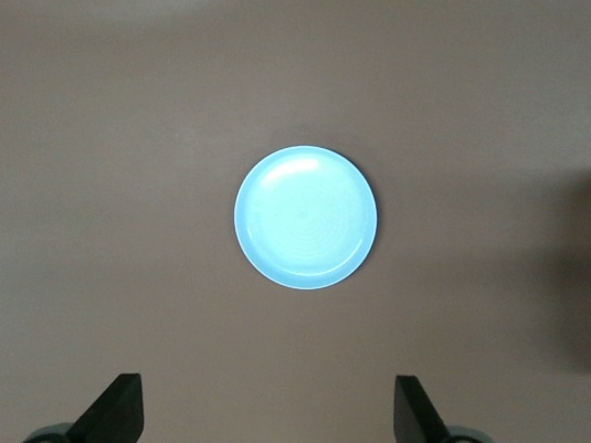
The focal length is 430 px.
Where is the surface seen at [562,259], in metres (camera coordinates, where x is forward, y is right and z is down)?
(0.517, 0.326, 0.046)

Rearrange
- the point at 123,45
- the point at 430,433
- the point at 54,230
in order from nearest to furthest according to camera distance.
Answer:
the point at 430,433 → the point at 123,45 → the point at 54,230

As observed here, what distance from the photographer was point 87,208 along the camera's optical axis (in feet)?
2.068

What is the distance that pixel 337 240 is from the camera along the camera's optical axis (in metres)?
0.558

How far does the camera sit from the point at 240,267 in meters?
0.597

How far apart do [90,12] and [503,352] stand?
71.7 centimetres

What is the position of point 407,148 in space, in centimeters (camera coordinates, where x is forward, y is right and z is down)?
(53.7, 13.9, -9.1)

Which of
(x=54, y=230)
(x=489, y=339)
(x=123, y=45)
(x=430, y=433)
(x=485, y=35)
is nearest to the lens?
(x=430, y=433)

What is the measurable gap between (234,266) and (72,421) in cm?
39.3

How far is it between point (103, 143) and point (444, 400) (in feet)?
1.947

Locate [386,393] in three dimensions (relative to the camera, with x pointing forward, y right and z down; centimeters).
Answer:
(57.8, 12.4, 23.7)

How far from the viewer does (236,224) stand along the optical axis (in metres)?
0.570

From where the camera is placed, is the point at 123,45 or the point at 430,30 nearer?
the point at 430,30

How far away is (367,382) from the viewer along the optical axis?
0.581 m

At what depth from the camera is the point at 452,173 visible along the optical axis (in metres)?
0.531

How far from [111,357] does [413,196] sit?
0.511 m

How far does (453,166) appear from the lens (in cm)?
52.9

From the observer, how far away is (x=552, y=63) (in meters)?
0.497

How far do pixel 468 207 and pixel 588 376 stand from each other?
0.261 m

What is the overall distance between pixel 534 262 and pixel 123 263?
560 mm

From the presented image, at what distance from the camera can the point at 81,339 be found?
2.163 feet

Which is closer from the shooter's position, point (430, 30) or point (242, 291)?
point (430, 30)
